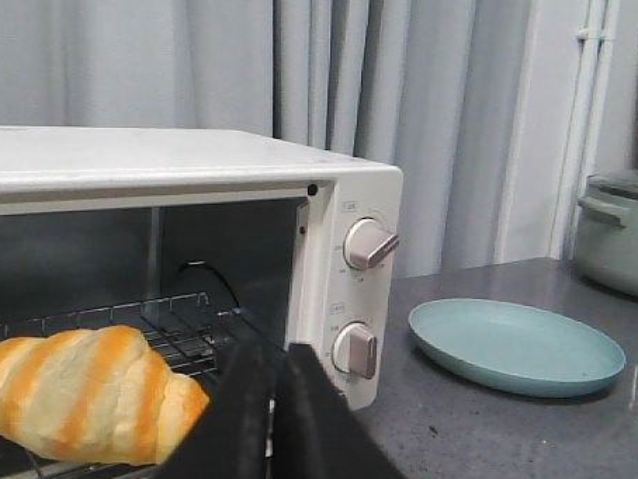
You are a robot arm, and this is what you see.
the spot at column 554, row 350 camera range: 67.8cm.
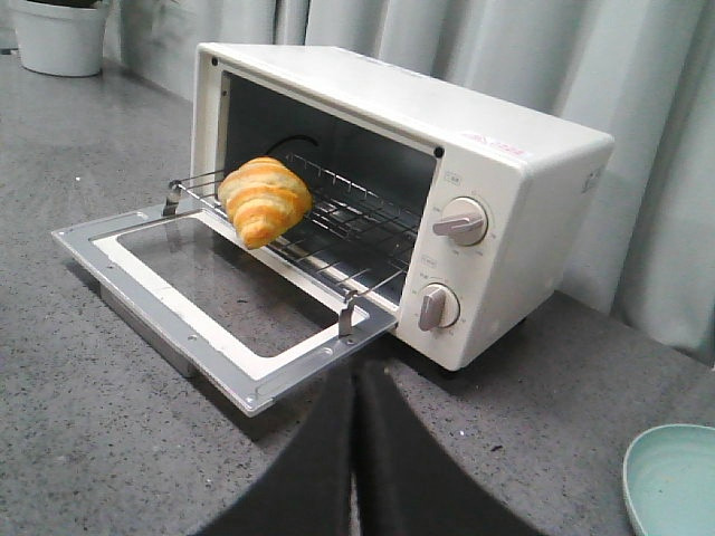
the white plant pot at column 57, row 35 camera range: 99.6cm.
